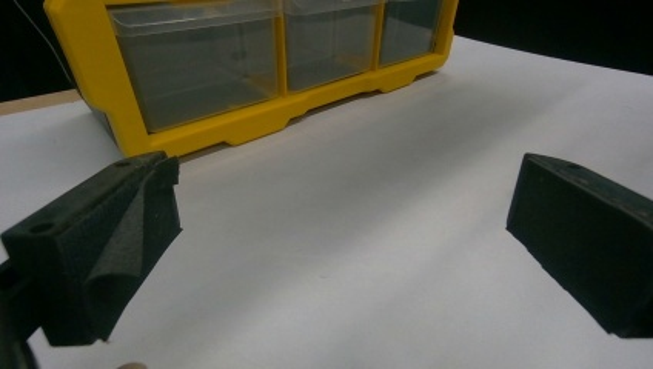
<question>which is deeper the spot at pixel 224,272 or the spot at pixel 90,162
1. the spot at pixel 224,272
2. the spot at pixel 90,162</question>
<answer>2. the spot at pixel 90,162</answer>
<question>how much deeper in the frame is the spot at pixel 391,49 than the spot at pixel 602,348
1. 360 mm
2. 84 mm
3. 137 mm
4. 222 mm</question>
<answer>4. 222 mm</answer>
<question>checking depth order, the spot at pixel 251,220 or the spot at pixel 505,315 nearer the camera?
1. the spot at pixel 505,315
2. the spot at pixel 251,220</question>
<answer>1. the spot at pixel 505,315</answer>
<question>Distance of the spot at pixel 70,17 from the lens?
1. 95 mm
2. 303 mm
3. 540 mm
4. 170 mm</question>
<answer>4. 170 mm</answer>
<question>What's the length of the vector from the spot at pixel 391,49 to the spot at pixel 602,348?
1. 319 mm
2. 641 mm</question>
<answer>1. 319 mm</answer>
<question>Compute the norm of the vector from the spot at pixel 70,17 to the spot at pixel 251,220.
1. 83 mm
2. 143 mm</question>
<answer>2. 143 mm</answer>
